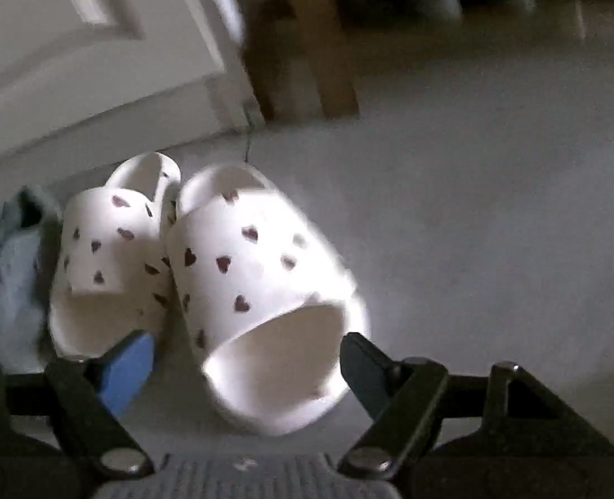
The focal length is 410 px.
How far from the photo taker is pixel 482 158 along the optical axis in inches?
13.83

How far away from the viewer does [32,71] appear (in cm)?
35.0

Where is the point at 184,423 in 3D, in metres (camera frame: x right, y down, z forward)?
(-0.080, 0.119, 0.257)

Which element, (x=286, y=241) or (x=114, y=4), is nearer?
(x=286, y=241)

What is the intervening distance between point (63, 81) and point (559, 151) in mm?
508

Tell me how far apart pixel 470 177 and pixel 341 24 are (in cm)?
18.5

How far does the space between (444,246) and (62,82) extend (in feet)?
1.344

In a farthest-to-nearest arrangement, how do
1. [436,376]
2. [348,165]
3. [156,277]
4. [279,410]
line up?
[348,165] > [156,277] > [279,410] > [436,376]

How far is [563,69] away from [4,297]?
0.651 m

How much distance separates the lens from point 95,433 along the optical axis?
0.059m

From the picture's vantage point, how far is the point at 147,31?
0.343 m

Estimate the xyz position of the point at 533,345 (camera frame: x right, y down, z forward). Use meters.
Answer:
(0.148, 0.061, 0.235)

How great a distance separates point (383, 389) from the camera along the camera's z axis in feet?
0.330

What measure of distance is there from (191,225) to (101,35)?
24.9 cm

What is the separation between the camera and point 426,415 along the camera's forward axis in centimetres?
7.3

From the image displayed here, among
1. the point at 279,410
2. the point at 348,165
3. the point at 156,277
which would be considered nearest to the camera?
the point at 279,410

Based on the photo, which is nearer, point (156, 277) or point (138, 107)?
point (156, 277)

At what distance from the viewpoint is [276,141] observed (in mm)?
434

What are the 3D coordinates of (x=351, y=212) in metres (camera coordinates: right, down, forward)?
(0.037, -0.030, 0.346)

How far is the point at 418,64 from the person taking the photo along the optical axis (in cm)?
47.3

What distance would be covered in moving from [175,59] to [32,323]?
28.8 centimetres

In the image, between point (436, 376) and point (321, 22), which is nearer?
point (436, 376)

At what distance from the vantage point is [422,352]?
0.840 ft
